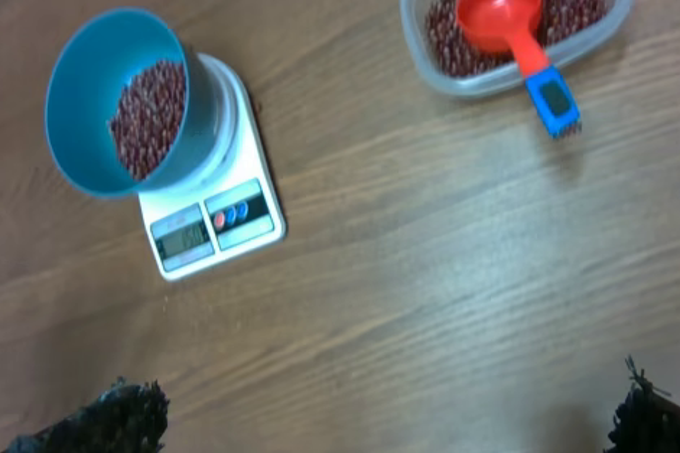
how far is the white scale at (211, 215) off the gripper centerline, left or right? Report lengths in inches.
Left by 7.4 in
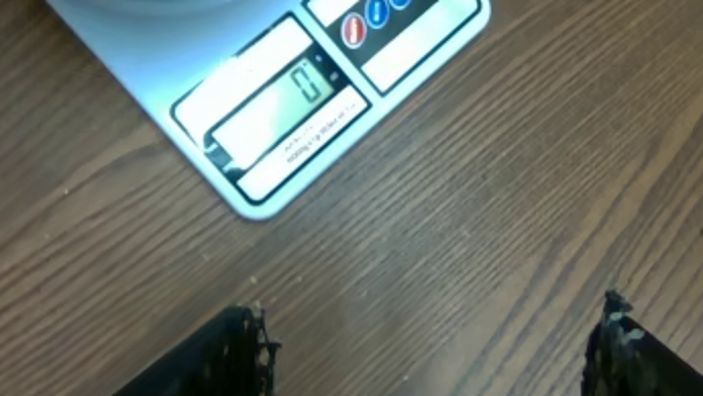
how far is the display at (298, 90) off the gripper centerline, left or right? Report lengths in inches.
Left by 2.3 in
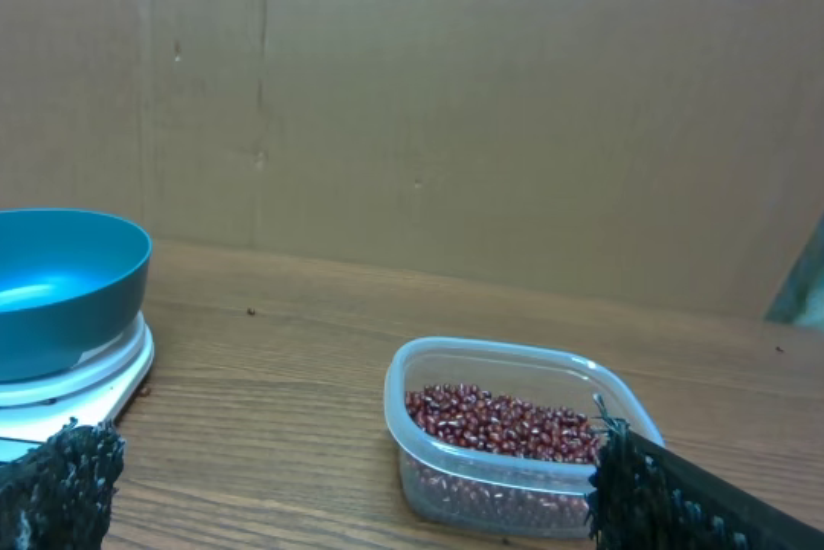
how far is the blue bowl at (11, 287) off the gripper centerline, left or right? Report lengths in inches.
Left by 11.1 in
